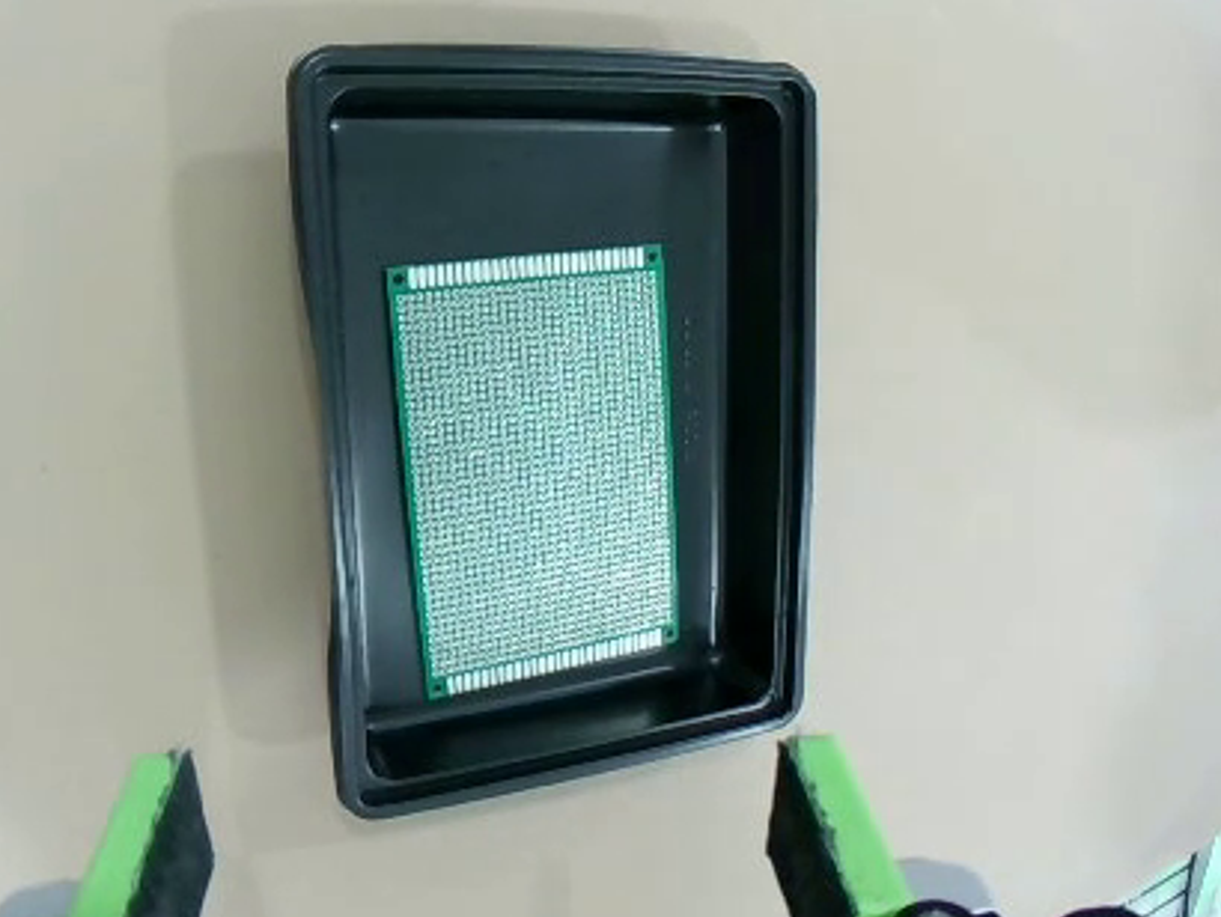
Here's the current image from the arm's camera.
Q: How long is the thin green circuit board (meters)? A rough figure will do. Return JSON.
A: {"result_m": 0.12}
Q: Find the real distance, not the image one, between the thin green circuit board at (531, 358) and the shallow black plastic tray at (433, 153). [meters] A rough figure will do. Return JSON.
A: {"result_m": 0.06}
